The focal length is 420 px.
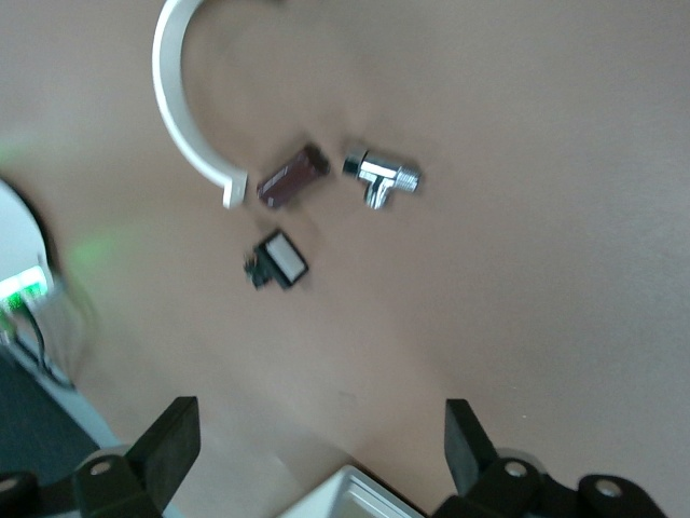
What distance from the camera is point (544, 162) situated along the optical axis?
289mm

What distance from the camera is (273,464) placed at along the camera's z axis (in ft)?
1.933

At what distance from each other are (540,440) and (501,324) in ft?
0.454

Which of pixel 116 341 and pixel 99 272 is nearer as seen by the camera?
pixel 99 272

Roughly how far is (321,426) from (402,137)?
0.362m

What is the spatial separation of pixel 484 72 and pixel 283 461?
53.2cm

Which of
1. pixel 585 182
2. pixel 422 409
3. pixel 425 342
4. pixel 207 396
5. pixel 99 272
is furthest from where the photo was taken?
pixel 207 396

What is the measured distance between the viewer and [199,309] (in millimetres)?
489

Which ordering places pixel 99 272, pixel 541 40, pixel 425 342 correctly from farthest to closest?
pixel 99 272, pixel 425 342, pixel 541 40

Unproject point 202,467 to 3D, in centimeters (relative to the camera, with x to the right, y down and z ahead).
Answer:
(-23.4, 32.7, 66.5)

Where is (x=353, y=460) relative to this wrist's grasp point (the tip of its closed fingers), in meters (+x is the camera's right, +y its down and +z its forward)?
(0.016, 0.183, 0.356)

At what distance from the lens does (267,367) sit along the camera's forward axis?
49.5cm

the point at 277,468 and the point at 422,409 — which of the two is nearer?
the point at 422,409

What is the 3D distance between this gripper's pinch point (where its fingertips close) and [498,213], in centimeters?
22.0

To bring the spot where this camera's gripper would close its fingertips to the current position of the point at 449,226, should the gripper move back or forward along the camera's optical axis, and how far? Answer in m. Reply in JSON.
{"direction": "forward", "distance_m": 0.171}

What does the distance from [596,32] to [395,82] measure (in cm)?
12.6

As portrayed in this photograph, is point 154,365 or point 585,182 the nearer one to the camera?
point 585,182

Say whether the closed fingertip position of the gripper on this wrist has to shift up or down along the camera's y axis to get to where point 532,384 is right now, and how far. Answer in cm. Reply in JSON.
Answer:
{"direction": "down", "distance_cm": 4.7}

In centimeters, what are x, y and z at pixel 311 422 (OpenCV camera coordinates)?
(-4.6, 19.6, 51.4)

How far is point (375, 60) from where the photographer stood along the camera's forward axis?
0.976 feet

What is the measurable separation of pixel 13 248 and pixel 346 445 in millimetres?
467

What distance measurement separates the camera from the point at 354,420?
0.485 m

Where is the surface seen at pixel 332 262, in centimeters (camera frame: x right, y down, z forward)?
(-1.5, -0.1, 39.2)

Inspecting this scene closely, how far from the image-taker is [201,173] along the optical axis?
0.398 m

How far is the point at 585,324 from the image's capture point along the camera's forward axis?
0.332m

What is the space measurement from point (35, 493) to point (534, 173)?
308 millimetres

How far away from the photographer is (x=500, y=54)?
0.269 meters
